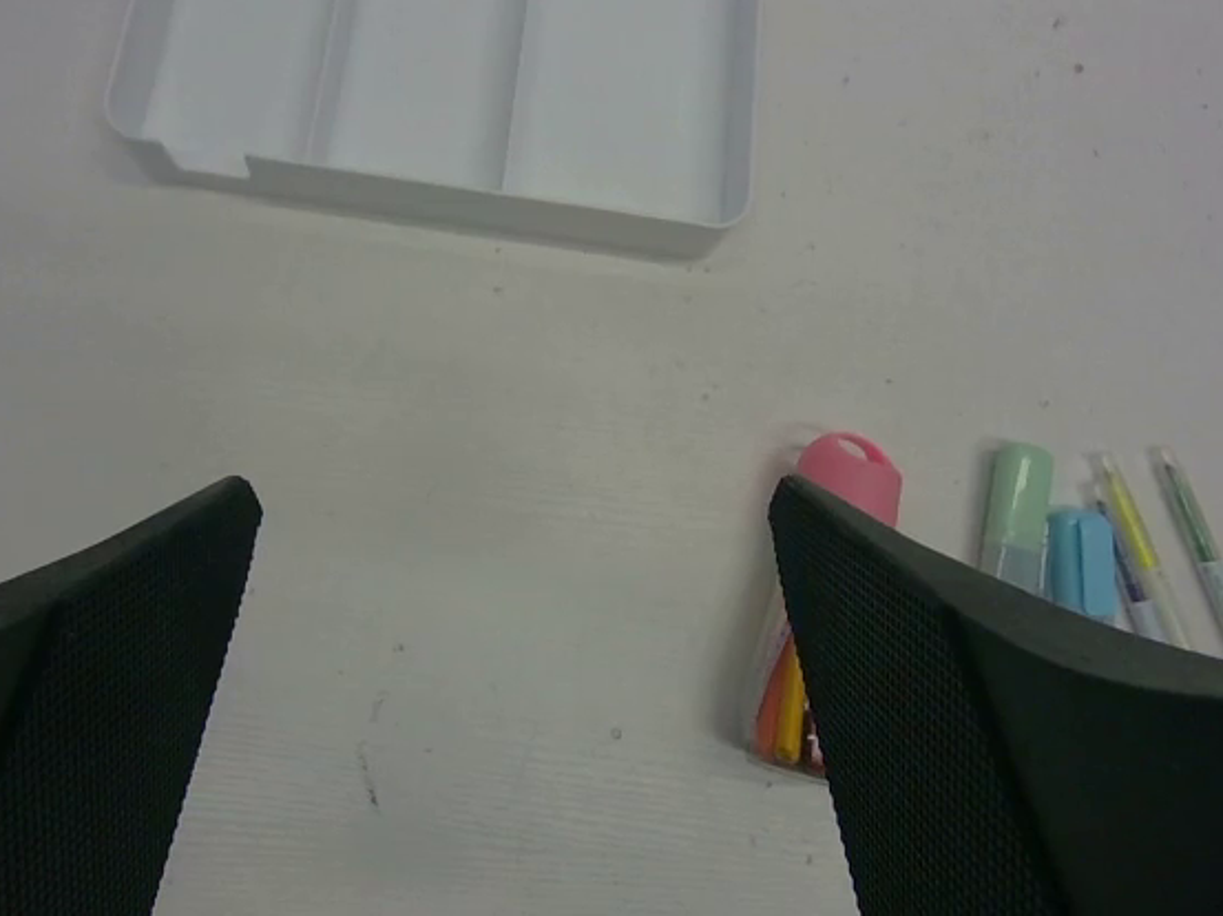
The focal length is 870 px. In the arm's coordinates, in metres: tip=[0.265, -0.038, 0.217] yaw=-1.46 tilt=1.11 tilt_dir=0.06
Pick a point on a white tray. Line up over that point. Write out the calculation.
White tray: pixel (476, 40)
Spot straight below the gripper: (470, 588)
Offset right in the image: about -0.005 m
Offset up in the image: about 0.246 m
Image right, in the arm's axes = (cos(yaw), sin(yaw)) = (cos(-1.46), sin(-1.46)) = (0.111, -0.994)
Image up, in the arm's axes = (-sin(yaw), cos(yaw)) = (0.994, 0.111)
Move = offset right * image right + offset up * image up = -0.005 * (0.111, -0.994) + 0.246 * (0.994, 0.111) = (0.244, 0.032) m
Target = tip + move = (0.265, -0.038) + (0.244, 0.032) = (0.509, -0.006) m
Distance to move = sqrt(0.244^2 + 0.032^2) = 0.246 m
Lined up before moving (within 0.02 m)? 0.246 >= 0.02, so no
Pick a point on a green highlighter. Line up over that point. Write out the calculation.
Green highlighter: pixel (1020, 474)
Spot straight below the gripper: (470, 588)
Offset right in the image: about 0.240 m
Offset up in the image: about 0.050 m
Image right, in the arm's axes = (cos(yaw), sin(yaw)) = (cos(-1.46), sin(-1.46)) = (0.111, -0.994)
Image up, in the arm's axes = (-sin(yaw), cos(yaw)) = (0.994, 0.111)
Move = offset right * image right + offset up * image up = 0.240 * (0.111, -0.994) + 0.050 * (0.994, 0.111) = (0.076, -0.233) m
Target = tip + move = (0.265, -0.038) + (0.076, -0.233) = (0.341, -0.271) m
Distance to move = sqrt(0.076^2 + (-0.233)^2) = 0.245 m
Lined up before moving (within 0.02 m)? 0.245 >= 0.02, so no
